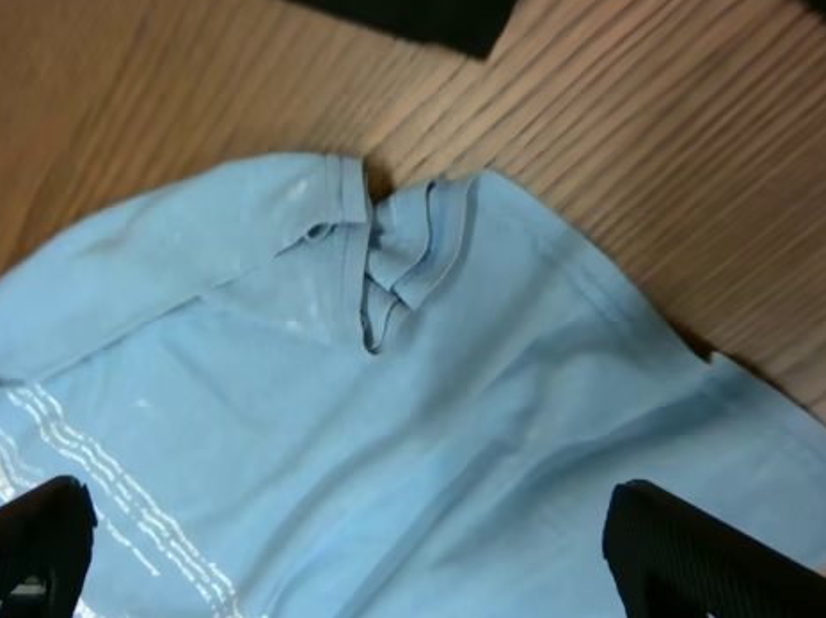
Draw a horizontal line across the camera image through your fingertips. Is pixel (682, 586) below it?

Yes.

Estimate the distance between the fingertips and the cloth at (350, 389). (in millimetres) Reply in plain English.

About 168 mm from the cloth at (350, 389).

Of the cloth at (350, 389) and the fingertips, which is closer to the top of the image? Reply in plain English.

The cloth at (350, 389) is nearer the top of the image than the fingertips.

